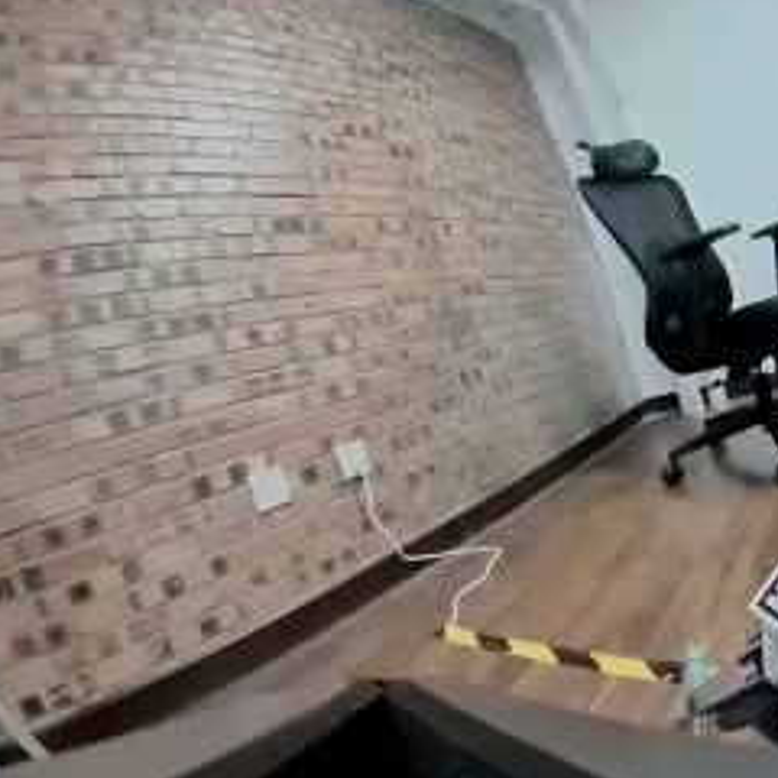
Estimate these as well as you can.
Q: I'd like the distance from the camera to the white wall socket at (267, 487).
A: 112.3cm
